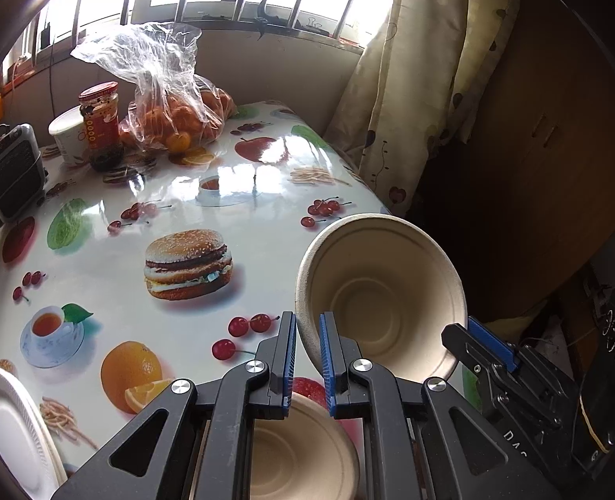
Prompt: What's the front-to-back distance from the spot at (281, 336) to the spot at (195, 285), relative to the camera?
Response: 4.5 inches

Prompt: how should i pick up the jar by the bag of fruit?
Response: grip it firmly around the body rather than by the lid, since it could be glass.

Prompt: Which has the larger distance to the camera, the spot at (480, 352) or the spot at (290, 297)?
Response: The spot at (290, 297)

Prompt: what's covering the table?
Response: a shiny cloth printed with food

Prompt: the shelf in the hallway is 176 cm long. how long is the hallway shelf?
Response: the hallway shelf is 176 cm long.

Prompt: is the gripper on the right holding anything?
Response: yes, it looks like it's gripping a beige bowl by its rim.

Prompt: Now determine: the spot at (285, 96) or the beige paper bowl at (381, 304), which is farther from the camera?
Response: The spot at (285, 96)

Prompt: Answer this for the image: the table at (110, 277) closer to the camera than the curtain at (405, 92)?
Response: Yes

